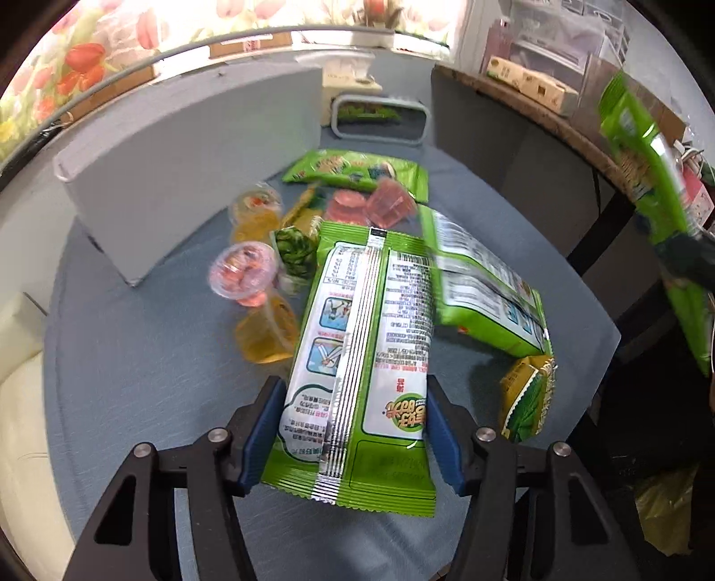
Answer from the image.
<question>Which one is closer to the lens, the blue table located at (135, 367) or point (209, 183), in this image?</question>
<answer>The blue table located at (135, 367).</answer>
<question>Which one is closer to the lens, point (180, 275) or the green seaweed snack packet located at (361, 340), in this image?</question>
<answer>The green seaweed snack packet located at (361, 340).</answer>
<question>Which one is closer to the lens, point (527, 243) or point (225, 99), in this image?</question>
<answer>Point (225, 99).</answer>
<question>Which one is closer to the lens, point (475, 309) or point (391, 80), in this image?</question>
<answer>Point (475, 309).</answer>
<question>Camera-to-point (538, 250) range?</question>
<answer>Approx. 26.5 centimeters.</answer>
